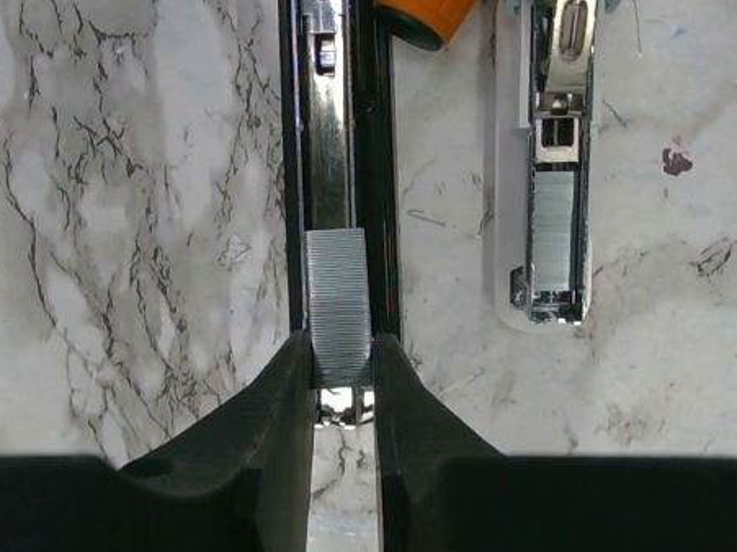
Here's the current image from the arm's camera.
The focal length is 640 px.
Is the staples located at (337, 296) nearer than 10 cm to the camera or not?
no
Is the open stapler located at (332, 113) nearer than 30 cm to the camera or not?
yes
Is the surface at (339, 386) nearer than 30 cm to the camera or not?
yes
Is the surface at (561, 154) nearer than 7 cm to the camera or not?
no
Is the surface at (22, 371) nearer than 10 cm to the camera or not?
no
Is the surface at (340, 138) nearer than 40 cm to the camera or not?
yes
